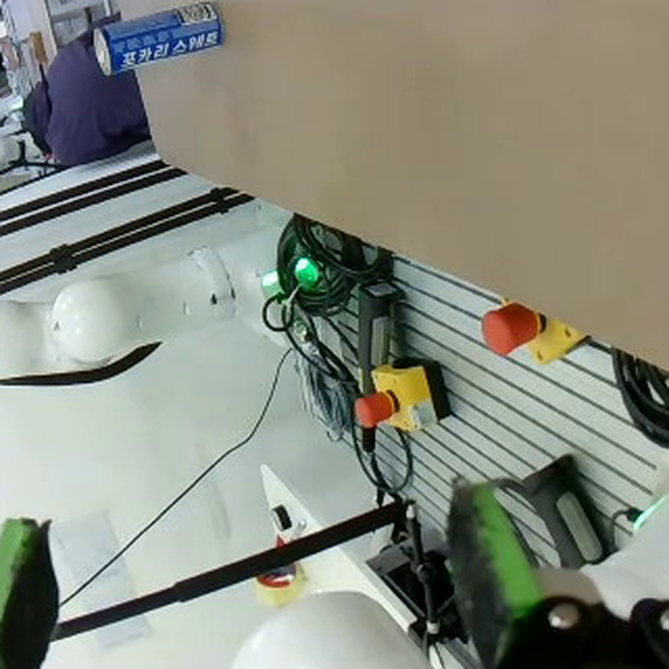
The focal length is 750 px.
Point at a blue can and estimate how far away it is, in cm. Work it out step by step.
Position in the image: (157, 40)
Endpoints: (96, 54), (221, 20)
Size in the image = √((221 − 96)² + (54 − 20)²) = 130 px
Real size ≈ 14.0 cm
Distance from the camera = focal length × real size / size in the image = 750 × 14.0 / 130 = 80.8 cm
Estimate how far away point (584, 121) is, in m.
0.372
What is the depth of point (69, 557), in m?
1.730
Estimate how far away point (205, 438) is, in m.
1.865
